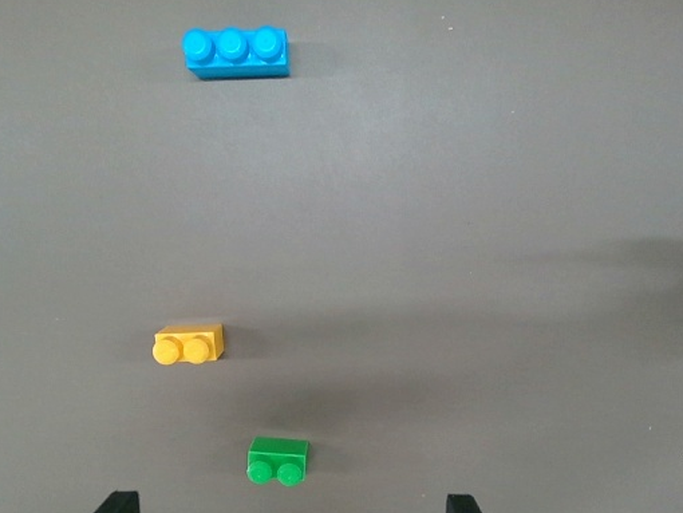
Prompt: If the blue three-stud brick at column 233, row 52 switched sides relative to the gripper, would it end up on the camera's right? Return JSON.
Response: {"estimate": "yes"}

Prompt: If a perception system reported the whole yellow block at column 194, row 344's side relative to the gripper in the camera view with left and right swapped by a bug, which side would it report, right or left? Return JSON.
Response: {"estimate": "right"}

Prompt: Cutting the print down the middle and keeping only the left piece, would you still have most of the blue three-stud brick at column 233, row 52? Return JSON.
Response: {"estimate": "yes"}

